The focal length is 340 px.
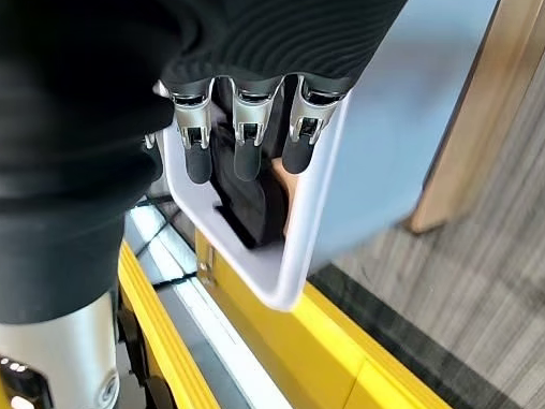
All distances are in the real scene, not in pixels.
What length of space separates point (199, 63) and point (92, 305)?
2.06 inches

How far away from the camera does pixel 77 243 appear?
2.03 inches

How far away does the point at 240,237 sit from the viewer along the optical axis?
496 millimetres

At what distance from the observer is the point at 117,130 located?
0.048m

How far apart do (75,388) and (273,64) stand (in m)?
0.079

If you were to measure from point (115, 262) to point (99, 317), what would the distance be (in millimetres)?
11

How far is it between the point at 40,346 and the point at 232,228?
0.452 metres

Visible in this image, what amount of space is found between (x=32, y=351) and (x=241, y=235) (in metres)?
0.440

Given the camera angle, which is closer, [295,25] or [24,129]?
[24,129]

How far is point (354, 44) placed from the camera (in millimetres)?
75

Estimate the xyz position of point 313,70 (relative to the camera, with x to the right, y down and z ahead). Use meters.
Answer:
(0.009, -0.030, 0.081)

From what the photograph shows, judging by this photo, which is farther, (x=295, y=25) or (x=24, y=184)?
(x=295, y=25)

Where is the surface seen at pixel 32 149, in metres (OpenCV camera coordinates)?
(-0.031, -0.007, 0.041)

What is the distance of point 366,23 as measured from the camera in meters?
0.069

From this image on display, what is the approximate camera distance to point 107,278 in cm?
6.0

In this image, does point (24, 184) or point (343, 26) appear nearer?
point (24, 184)

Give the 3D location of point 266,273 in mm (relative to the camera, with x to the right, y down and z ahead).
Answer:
(-9, 94, 460)

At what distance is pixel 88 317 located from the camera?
0.193ft

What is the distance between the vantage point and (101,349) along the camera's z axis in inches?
2.53

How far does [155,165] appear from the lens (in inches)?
2.43

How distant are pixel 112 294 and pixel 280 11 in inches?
2.42
